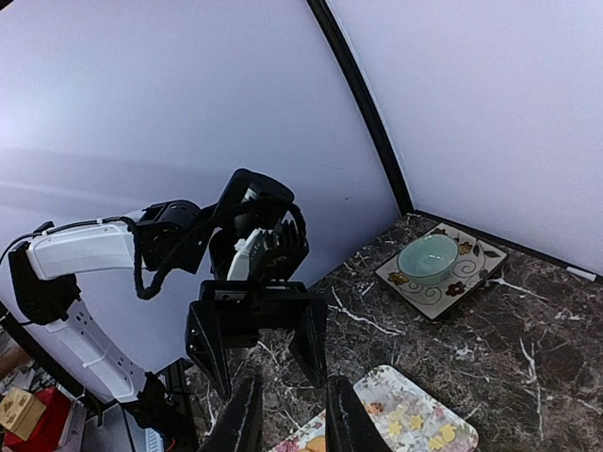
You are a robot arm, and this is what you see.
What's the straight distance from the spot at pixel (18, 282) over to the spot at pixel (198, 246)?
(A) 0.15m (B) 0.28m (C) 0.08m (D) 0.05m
B

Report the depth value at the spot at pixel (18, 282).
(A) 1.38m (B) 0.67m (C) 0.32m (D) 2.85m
C

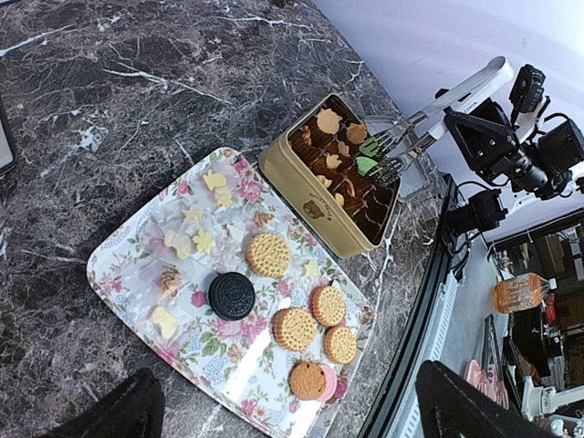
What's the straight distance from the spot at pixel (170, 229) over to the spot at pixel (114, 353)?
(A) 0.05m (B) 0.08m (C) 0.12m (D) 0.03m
C

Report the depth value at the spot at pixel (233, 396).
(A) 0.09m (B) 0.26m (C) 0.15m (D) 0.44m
B

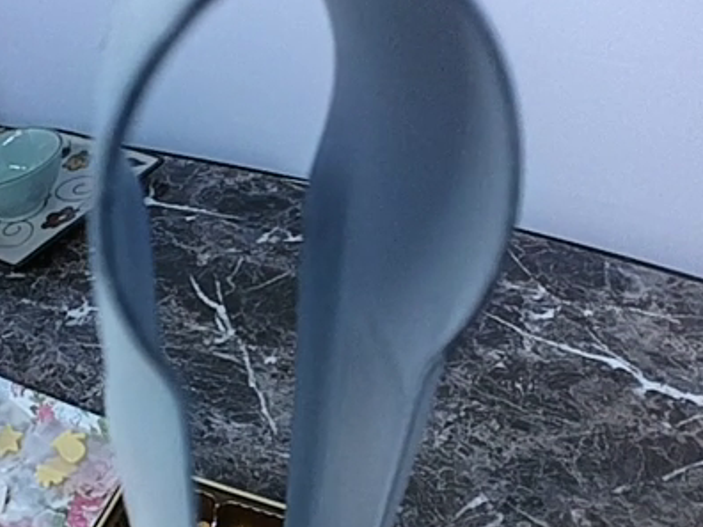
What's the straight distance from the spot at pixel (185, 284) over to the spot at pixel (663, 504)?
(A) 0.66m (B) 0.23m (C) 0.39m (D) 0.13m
C

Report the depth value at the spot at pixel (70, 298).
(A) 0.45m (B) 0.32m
A

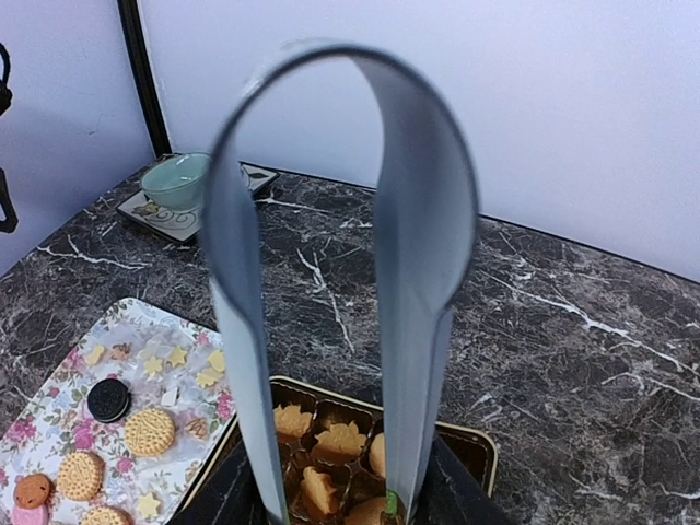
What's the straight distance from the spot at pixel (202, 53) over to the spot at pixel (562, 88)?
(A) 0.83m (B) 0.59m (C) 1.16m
B

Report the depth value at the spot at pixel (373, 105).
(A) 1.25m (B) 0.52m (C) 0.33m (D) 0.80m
B

